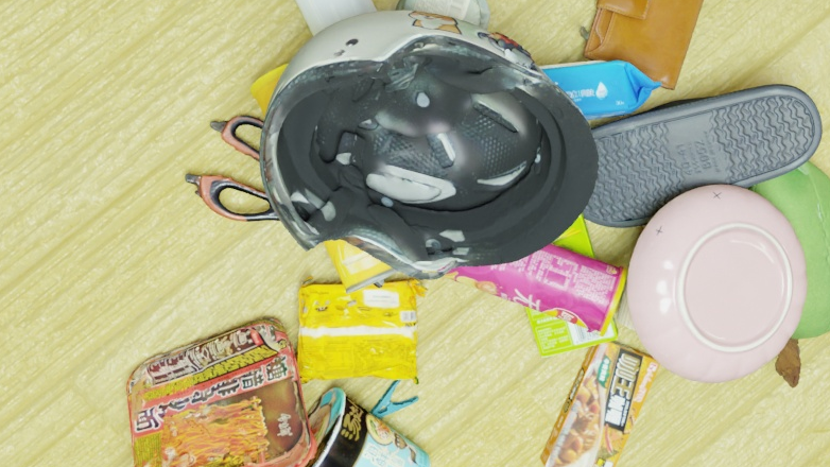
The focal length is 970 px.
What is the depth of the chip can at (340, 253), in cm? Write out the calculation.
Edge pixels: (262, 75), (372, 283)
True span parallel to the image plane ≈ 22.0 cm
Apparent span = √((372 - 262)² + (283 - 75)²) = 235 px
Distance from the camera = focal length × true span / apparent span = 970 × 22.0 / 235 = 90.8 cm
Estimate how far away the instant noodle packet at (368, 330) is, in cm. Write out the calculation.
Edge pixels: (298, 331), (416, 331)
True span parallel to the image plane ≈ 11.9 cm
Apparent span = 416 - 298 = 118 px
Distance from the camera = focal length × true span / apparent span = 970 × 11.9 / 118 = 97.8 cm
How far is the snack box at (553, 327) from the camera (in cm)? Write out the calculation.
Edge pixels: (576, 219), (613, 341)
True span parallel to the image plane ≈ 13.1 cm
Apparent span = √((613 - 576)² + (341 - 219)²) = 127 px
Distance from the camera = focal length × true span / apparent span = 970 × 13.1 / 127 = 100.1 cm
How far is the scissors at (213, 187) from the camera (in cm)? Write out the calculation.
Edge pixels: (214, 122), (361, 288)
True span parallel to the image plane ≈ 21.5 cm
Apparent span = √((361 - 214)² + (288 - 122)²) = 222 px
Distance from the camera = focal length × true span / apparent span = 970 × 21.5 / 222 = 93.9 cm
